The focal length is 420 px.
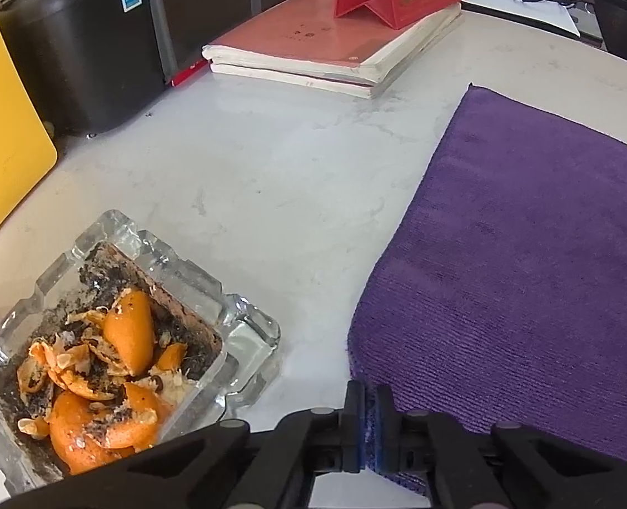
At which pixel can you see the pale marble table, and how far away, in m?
(259, 176), 0.273 m

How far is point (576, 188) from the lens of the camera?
23.5 cm

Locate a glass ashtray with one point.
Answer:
[242,354]

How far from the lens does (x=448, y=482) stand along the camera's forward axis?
6.3cm

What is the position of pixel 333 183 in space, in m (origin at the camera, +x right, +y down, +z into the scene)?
(0.012, -0.045, 0.260)

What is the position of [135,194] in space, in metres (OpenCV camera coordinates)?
(-0.130, -0.046, 0.281)

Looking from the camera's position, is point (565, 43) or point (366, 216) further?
point (565, 43)

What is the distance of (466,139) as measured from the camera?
0.27 metres

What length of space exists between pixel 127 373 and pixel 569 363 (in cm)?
20.5

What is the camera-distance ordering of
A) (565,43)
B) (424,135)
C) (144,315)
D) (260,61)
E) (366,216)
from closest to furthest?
1. (144,315)
2. (366,216)
3. (424,135)
4. (260,61)
5. (565,43)

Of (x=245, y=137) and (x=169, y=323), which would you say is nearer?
(x=169, y=323)

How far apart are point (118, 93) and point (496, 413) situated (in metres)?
0.37

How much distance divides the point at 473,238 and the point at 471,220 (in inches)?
0.52

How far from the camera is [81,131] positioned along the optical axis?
1.120 ft

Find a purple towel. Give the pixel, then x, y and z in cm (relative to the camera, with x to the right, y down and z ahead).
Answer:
(581, 270), at (14.7, 0.6, 19.4)

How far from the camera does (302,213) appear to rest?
0.808 feet

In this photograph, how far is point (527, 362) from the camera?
16.7 cm

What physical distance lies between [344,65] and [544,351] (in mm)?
249

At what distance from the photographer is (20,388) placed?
0.17m

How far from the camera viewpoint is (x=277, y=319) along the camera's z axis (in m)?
0.20
